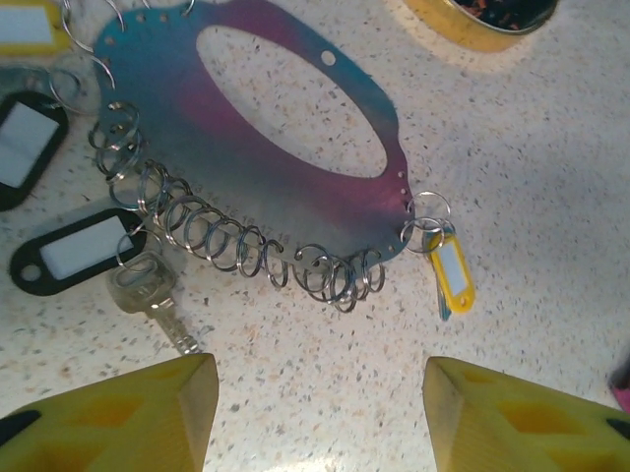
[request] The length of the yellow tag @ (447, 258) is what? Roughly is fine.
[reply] ~42 mm
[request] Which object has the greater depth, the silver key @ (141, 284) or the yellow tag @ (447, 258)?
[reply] the yellow tag
